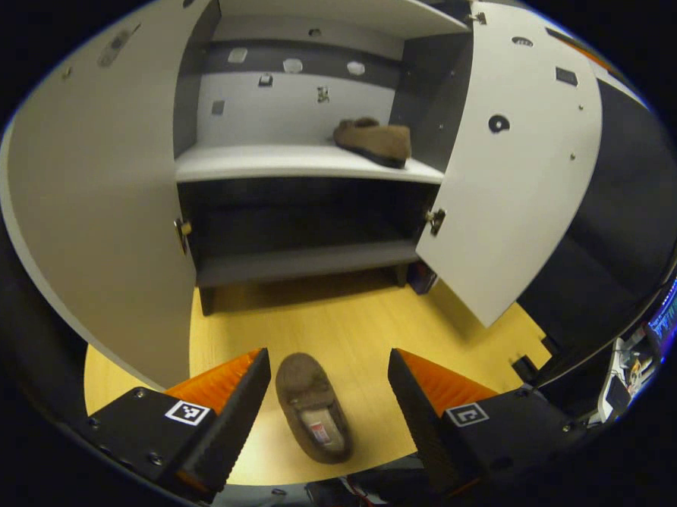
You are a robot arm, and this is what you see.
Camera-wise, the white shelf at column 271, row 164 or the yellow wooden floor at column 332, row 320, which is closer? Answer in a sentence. I'd say the white shelf.
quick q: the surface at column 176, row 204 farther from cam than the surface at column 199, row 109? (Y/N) N
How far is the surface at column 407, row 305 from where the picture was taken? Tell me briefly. 553 millimetres.
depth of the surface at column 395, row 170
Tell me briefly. Close to 354 millimetres.
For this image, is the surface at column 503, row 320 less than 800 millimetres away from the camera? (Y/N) Y
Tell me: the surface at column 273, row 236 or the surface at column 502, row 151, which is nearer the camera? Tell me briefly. The surface at column 502, row 151, it seems.
